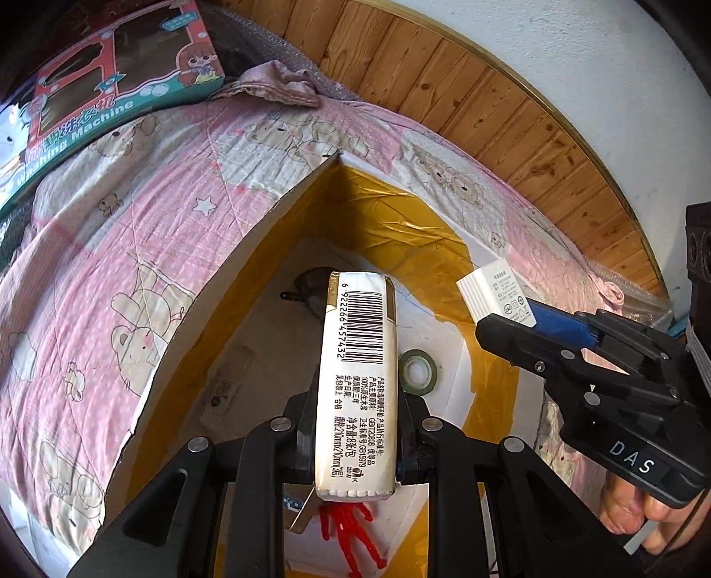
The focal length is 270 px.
I'd like to know the width of the white barcoded pack at (356, 414). Answer: 2.3 cm
Identify the one closer to the camera: the white barcoded pack at (356, 414) or the green tape roll at (416, 366). Answer: The white barcoded pack
